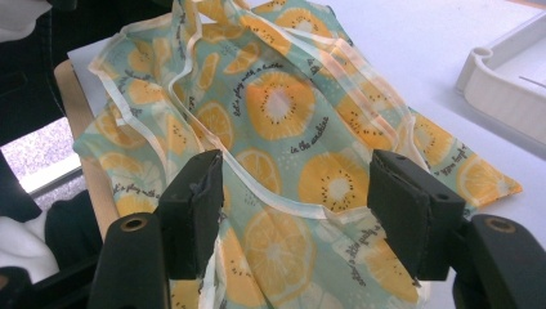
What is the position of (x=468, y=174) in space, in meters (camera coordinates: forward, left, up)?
(0.190, -0.134, -0.014)

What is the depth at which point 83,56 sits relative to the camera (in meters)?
0.38

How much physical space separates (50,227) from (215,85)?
267 millimetres

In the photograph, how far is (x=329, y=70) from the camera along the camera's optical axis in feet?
0.58

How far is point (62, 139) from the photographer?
1.26 meters

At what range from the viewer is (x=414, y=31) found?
0.34 m

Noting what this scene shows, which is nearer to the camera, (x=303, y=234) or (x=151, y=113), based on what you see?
(x=303, y=234)

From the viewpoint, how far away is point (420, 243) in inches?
2.86

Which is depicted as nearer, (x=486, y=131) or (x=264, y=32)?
(x=264, y=32)

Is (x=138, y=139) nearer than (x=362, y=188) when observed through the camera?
No

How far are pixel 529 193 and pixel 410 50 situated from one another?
189mm

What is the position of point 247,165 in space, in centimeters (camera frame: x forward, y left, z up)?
(18.5, 1.6, -0.7)

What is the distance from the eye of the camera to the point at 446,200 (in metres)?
0.07

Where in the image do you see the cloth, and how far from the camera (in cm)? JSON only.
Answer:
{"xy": [283, 103], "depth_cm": 18.1}

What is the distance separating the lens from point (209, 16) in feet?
0.72

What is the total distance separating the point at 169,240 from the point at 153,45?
9.15 inches

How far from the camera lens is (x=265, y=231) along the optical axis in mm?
157
